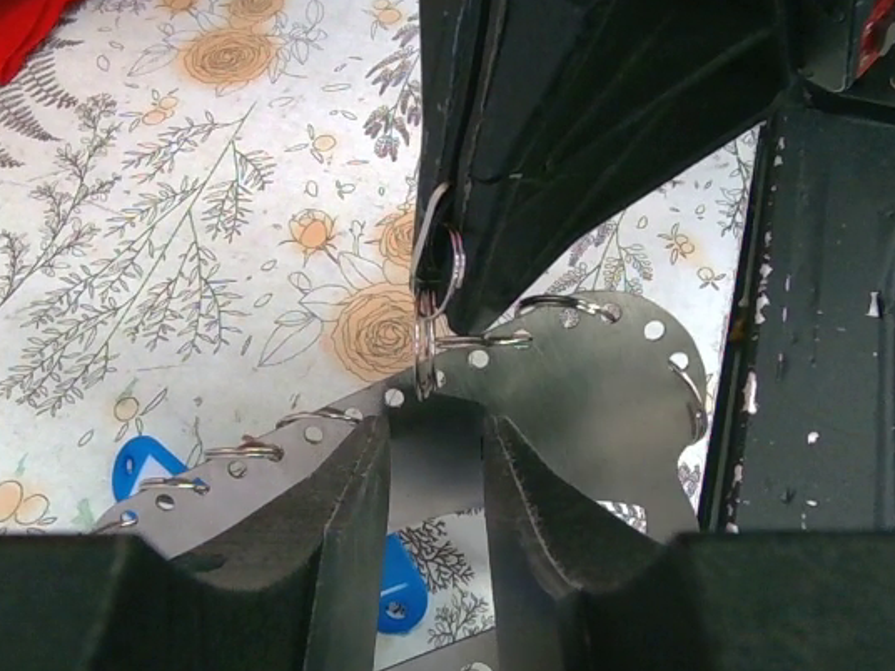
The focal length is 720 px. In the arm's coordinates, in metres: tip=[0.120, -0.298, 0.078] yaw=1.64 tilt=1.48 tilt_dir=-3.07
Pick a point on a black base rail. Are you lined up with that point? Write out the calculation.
Black base rail: pixel (890, 343)
Going straight down, the gripper lands at: (438, 423)
Gap right in the picture: about 0.147 m
Gap up in the picture: about 0.062 m
Picture right, in the arm's axes = (cos(yaw), sin(yaw)) = (cos(1.64), sin(1.64)) = (-0.069, 0.998)
Picture up, in the arm's axes = (-sin(yaw), cos(yaw)) = (-0.998, -0.069)
Move = gap right * picture right + gap up * picture up = 0.147 * (-0.069, 0.998) + 0.062 * (-0.998, -0.069) = (-0.072, 0.142) m
New position = tip + move = (0.120, -0.298) + (-0.072, 0.142) = (0.048, -0.156) m
Length of the move = sqrt((-0.072)^2 + 0.142^2) = 0.159 m
Lined up (within 0.02 m)? 0.159 >= 0.02, so no
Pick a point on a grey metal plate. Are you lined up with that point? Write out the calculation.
Grey metal plate: pixel (606, 368)
Going straight down, the gripper lands at: (438, 423)
Gap right in the picture: about 0.035 m
Gap up in the picture: about 0.009 m
Picture right, in the arm's axes = (cos(yaw), sin(yaw)) = (cos(1.64), sin(1.64)) = (-0.069, 0.998)
Picture up, in the arm's axes = (-sin(yaw), cos(yaw)) = (-0.998, -0.069)
Move = gap right * picture right + gap up * picture up = 0.035 * (-0.069, 0.998) + 0.009 * (-0.998, -0.069) = (-0.011, 0.034) m
New position = tip + move = (0.120, -0.298) + (-0.011, 0.034) = (0.109, -0.264) m
Length of the move = sqrt((-0.011)^2 + 0.034^2) = 0.036 m
Lined up (within 0.02 m)? 0.036 >= 0.02, so no
